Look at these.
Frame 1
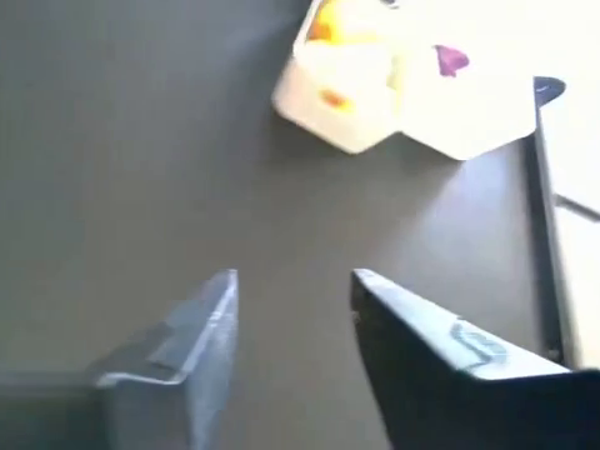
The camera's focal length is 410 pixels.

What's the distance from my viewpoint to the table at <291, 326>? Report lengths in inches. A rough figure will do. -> 15 inches
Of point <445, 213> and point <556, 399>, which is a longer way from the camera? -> Point <445, 213>
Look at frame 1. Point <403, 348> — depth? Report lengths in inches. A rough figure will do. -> 3 inches
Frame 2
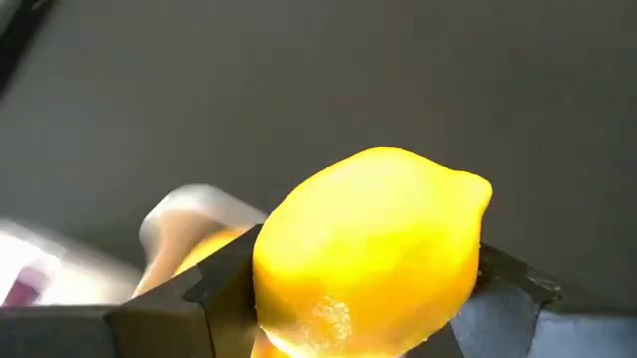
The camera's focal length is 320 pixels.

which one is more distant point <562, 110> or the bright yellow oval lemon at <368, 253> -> Point <562, 110>
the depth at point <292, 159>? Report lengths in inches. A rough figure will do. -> 10 inches
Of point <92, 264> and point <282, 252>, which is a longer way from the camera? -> Point <92, 264>
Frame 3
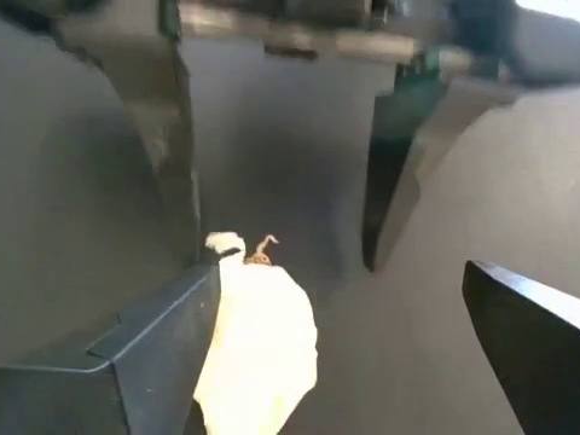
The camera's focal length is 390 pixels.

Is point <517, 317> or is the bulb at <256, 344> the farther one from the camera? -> The bulb at <256, 344>
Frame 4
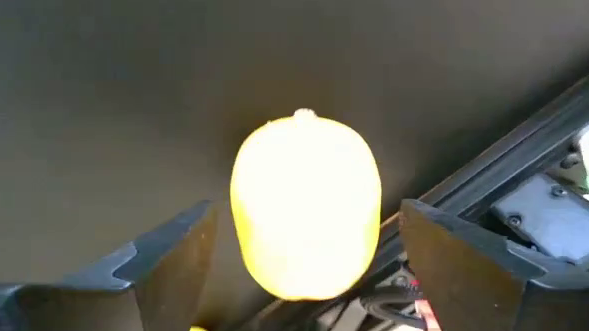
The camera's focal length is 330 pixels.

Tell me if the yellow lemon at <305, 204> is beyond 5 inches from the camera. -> No
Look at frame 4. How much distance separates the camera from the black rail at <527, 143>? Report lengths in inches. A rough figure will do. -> 6 inches
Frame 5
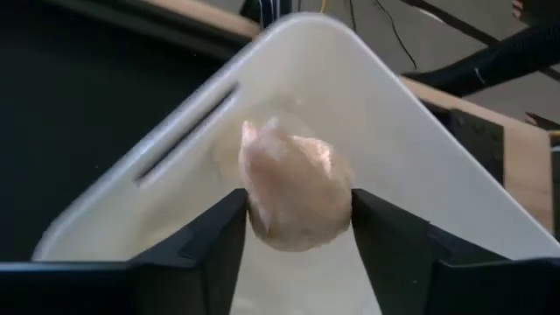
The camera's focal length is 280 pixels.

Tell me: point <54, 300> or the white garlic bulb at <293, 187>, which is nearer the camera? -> Point <54, 300>
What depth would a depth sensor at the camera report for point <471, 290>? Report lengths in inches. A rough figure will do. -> 2 inches
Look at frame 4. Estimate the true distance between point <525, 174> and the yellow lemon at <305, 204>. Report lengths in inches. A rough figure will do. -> 5 inches
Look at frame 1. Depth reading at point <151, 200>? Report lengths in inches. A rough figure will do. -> 14 inches
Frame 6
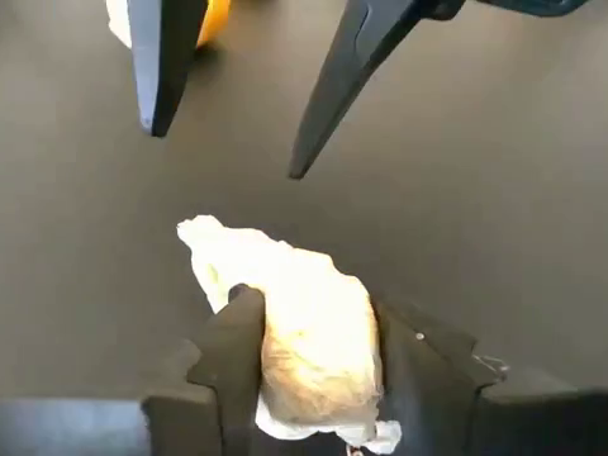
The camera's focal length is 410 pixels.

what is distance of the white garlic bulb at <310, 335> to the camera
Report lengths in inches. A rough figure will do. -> 3 inches
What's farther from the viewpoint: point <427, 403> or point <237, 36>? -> Point <237, 36>
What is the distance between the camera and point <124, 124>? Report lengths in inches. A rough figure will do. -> 8 inches
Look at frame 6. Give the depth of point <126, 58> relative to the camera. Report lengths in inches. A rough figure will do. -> 9 inches
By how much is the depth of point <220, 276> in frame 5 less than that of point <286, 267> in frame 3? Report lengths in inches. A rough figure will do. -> 4 inches
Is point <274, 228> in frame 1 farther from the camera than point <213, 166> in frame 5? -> Yes
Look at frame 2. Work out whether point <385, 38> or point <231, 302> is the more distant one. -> Point <385, 38>
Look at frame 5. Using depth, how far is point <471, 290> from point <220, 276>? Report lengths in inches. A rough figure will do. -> 2 inches
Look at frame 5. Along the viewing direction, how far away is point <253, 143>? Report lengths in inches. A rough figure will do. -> 4 inches
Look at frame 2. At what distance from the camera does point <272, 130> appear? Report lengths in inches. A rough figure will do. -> 10 inches
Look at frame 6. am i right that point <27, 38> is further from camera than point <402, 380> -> Yes
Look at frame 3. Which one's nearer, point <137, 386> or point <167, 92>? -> Point <137, 386>
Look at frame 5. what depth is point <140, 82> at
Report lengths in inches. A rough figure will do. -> 7 inches
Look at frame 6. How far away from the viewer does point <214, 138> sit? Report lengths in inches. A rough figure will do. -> 8 inches
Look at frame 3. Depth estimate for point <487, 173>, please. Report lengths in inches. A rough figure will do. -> 8 inches
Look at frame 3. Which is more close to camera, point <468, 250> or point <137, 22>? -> Point <137, 22>
